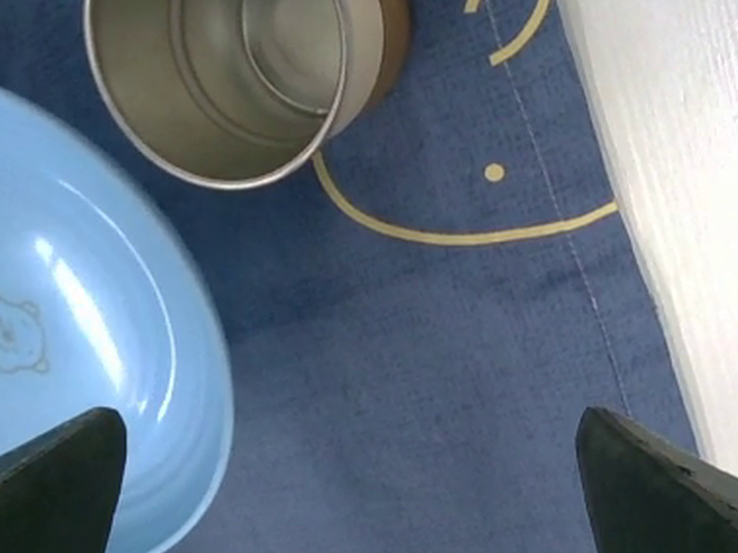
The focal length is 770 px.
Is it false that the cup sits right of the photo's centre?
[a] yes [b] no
a

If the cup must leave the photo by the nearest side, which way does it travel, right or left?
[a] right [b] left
b

